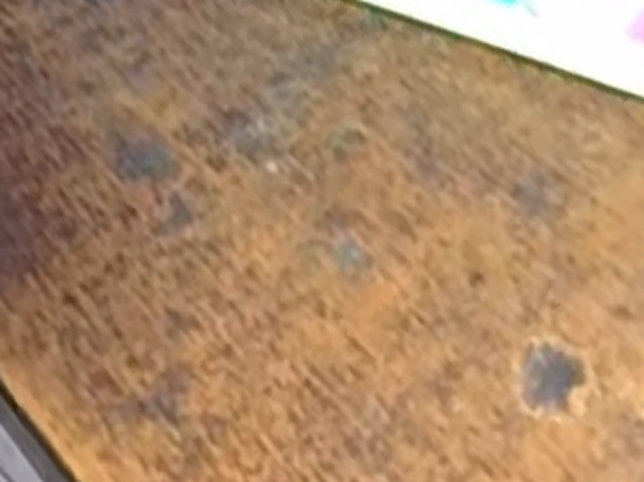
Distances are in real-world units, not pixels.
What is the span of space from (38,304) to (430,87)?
99mm

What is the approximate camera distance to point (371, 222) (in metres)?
0.250

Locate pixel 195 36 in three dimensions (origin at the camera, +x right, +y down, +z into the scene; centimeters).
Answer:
(-3.0, -4.9, 29.5)

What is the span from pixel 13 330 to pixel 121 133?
0.056m

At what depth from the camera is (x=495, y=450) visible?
212 millimetres

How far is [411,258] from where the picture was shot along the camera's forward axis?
0.243 metres

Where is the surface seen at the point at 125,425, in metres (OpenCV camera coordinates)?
(-0.035, 0.032, 0.221)

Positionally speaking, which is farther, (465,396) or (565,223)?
(565,223)

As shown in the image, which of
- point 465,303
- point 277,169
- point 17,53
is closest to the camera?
point 465,303

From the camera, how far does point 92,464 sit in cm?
21.5

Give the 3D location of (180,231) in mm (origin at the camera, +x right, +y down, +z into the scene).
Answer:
(-29, -2, 252)

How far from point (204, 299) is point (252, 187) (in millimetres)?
31

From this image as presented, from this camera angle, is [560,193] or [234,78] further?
[234,78]

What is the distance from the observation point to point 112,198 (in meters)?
0.257

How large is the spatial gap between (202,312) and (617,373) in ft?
0.252

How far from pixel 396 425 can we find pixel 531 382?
0.025 meters

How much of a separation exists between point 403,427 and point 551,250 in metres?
0.050

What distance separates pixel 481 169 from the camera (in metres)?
0.258

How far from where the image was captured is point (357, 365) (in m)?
0.227

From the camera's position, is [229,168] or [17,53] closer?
[229,168]

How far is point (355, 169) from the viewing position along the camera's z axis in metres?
0.261

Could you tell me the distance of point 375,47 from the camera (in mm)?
290

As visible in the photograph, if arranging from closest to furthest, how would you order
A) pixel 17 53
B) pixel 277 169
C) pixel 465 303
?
pixel 465 303 → pixel 277 169 → pixel 17 53
